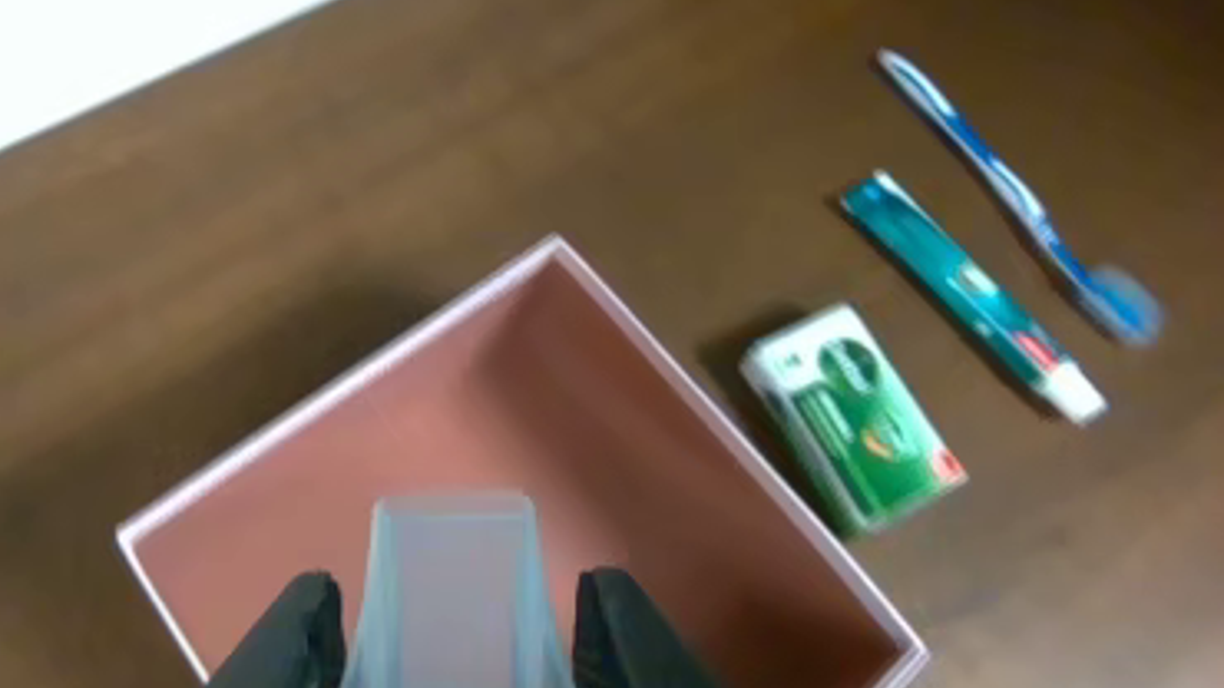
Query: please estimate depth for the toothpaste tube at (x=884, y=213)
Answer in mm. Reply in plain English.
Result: It's roughly 530 millimeters from the lens.
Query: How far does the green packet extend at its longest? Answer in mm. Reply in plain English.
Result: I'd guess 90 millimeters.
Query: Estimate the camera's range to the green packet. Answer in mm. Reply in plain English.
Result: 450 millimeters from the camera.
